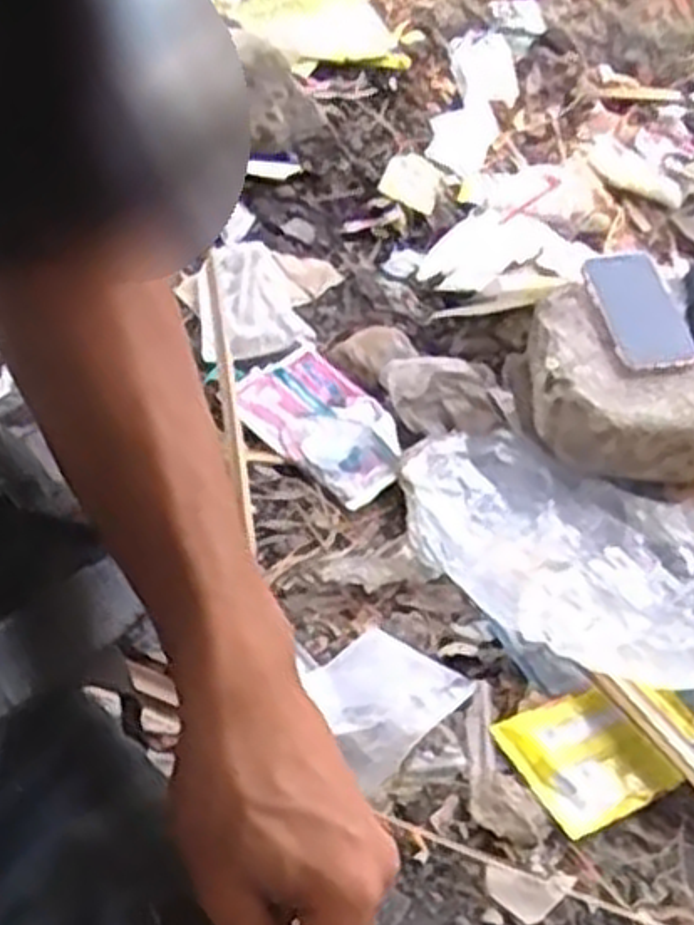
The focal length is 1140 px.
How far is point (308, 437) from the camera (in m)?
1.00
